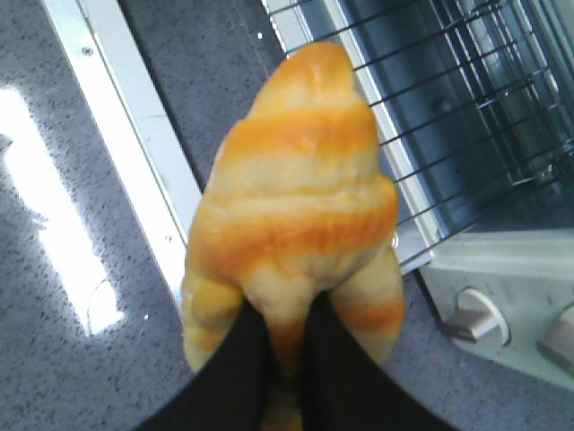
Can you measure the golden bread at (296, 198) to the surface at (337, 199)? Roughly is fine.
1 centimetre
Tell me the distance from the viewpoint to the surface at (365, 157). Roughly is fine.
12 centimetres
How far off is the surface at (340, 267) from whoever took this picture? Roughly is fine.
11 centimetres
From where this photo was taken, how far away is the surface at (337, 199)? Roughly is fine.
11 centimetres
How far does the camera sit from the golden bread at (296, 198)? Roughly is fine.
11 centimetres
